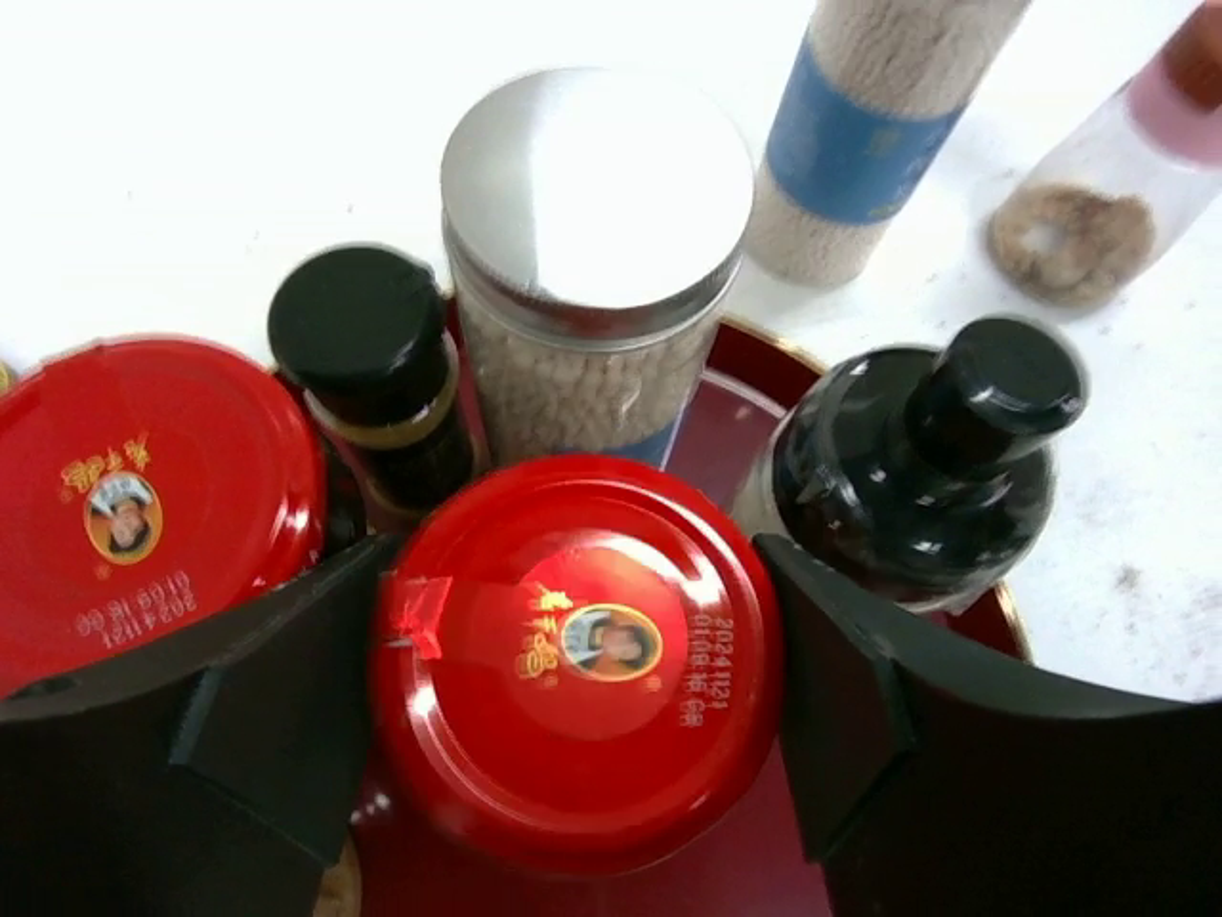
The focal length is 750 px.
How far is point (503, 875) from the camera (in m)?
0.225
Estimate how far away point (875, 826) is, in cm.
8.5
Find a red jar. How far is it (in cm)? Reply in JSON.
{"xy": [573, 652], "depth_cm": 11.4}
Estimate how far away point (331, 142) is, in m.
0.326
